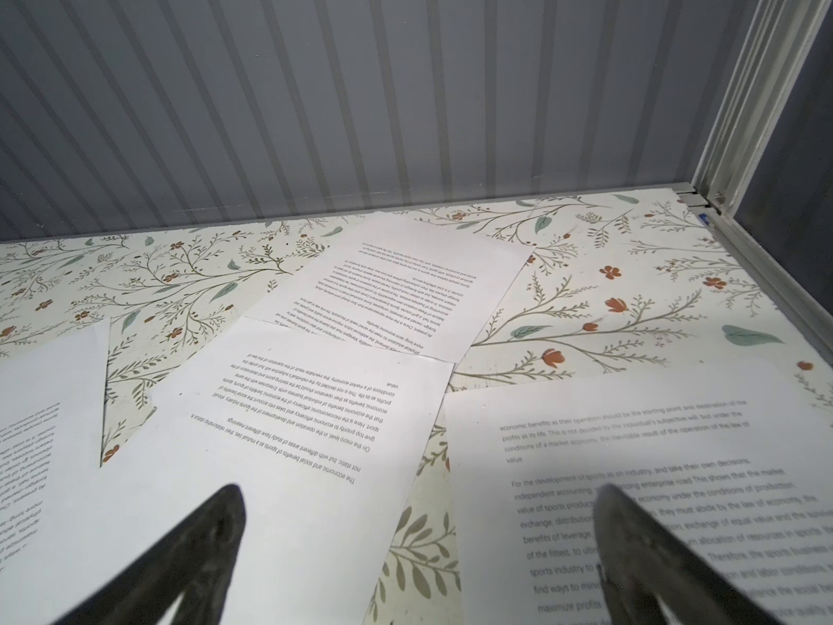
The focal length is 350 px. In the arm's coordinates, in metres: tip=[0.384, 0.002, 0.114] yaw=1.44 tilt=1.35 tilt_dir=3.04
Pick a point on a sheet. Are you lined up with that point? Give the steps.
Sheet: pixel (707, 439)
Where the gripper would land, going straight down: (442, 609)
Offset right in the image ≈ 0.154 m
Offset up in the image ≈ 0.064 m
Image right, in the arm's axes = (cos(yaw), sin(yaw)) = (cos(1.44), sin(1.44)) = (0.130, 0.991)
Image up, in the arm's axes = (-sin(yaw), cos(yaw)) = (-0.991, 0.130)
Move = offset right × image right + offset up × image up = 0.154 × (0.130, 0.991) + 0.064 × (-0.991, 0.130) = (-0.043, 0.161) m
Target = tip + move = (0.384, 0.002) + (-0.043, 0.161) = (0.341, 0.163) m
Length of the move = √((-0.043)² + 0.161²) = 0.167 m
Lined up (within 0.02 m)? 0.167 ≥ 0.02, so no
